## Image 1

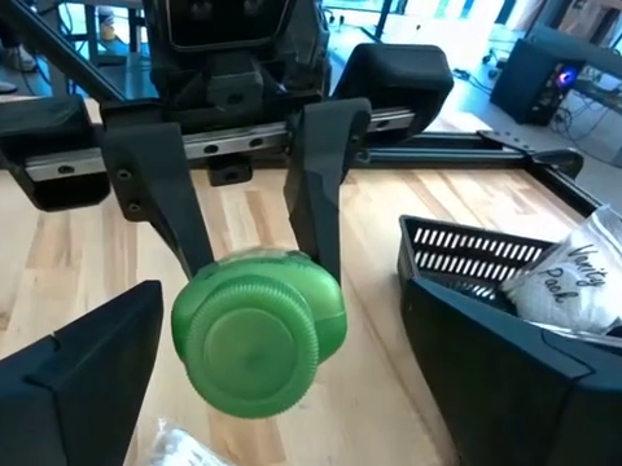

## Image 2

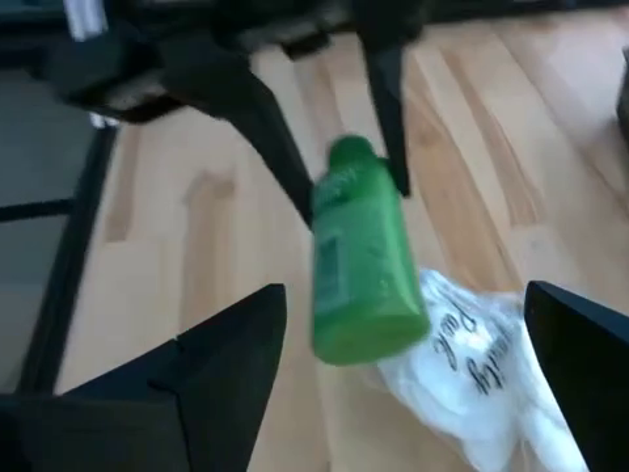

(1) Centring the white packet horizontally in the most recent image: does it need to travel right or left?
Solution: Left.
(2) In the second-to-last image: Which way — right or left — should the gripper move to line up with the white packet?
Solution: Right.
